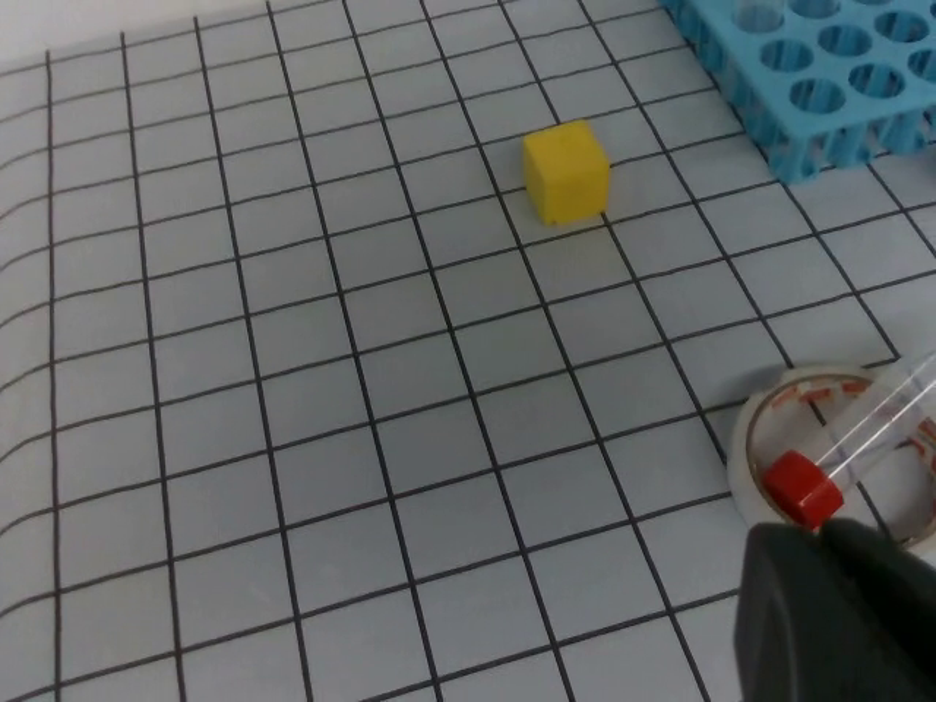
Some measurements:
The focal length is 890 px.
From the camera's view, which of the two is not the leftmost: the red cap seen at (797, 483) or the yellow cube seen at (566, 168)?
the red cap
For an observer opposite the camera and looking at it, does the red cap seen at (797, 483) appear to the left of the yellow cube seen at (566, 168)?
yes
